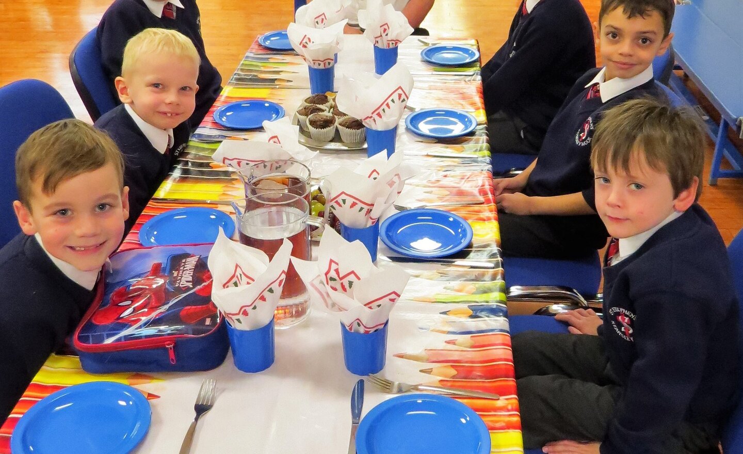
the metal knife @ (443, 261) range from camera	6 ft.
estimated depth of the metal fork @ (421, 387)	5 ft.
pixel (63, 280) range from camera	5 ft.
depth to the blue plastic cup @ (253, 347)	5 ft.
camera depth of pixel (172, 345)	5 ft.
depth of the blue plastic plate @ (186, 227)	6 ft.
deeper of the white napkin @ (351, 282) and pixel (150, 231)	Pixel (150, 231).
